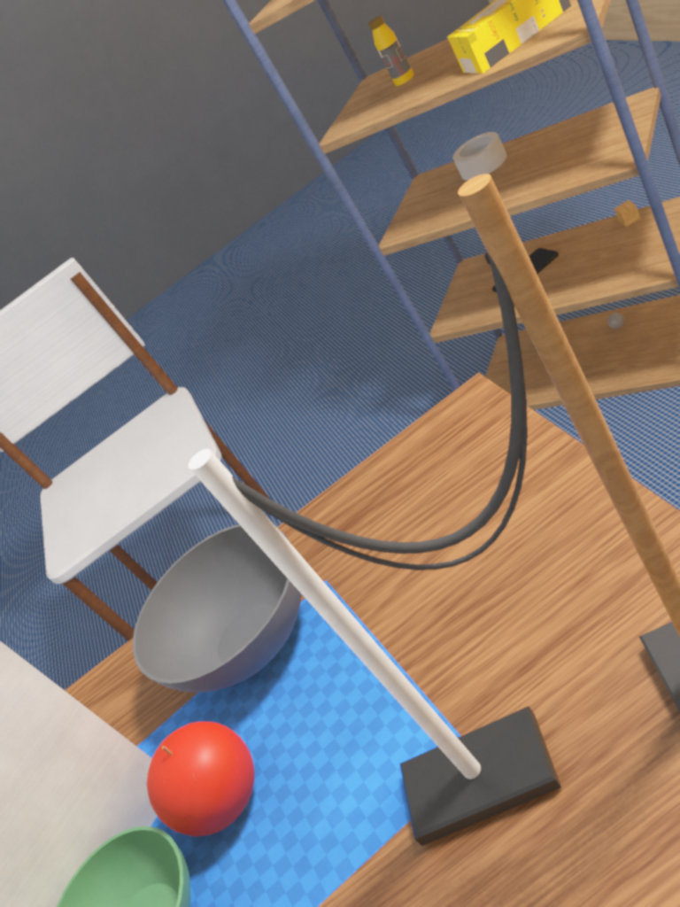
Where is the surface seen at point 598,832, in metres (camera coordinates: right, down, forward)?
(0.159, 0.233, 0.515)

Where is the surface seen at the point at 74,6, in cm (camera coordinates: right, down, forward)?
(-110.2, -185.6, 348.4)

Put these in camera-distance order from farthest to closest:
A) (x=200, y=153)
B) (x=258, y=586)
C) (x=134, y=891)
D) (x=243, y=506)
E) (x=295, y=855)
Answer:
(x=200, y=153), (x=258, y=586), (x=134, y=891), (x=295, y=855), (x=243, y=506)

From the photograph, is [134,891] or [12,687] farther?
[134,891]

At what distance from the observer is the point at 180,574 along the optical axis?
0.845 meters

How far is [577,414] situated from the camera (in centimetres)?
40.4

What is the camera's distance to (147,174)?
3.860 m

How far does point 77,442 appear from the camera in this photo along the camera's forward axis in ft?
10.998

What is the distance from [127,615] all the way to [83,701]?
1.491 meters

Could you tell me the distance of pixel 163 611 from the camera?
0.830 m

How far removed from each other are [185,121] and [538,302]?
12.552ft

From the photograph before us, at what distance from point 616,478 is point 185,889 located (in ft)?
1.395

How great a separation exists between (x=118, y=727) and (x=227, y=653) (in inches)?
5.21

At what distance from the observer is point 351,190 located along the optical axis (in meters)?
3.751

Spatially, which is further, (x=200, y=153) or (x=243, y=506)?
(x=200, y=153)

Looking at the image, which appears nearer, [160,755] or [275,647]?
[160,755]

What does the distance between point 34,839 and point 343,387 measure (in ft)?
6.635

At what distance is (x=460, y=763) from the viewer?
0.556 meters

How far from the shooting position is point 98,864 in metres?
0.662

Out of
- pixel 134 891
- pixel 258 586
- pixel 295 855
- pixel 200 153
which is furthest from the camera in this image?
pixel 200 153

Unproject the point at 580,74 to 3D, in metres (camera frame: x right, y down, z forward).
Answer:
(0.955, -1.503, 3.330)

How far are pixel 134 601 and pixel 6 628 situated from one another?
54.6 centimetres

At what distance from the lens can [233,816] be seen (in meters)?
0.638
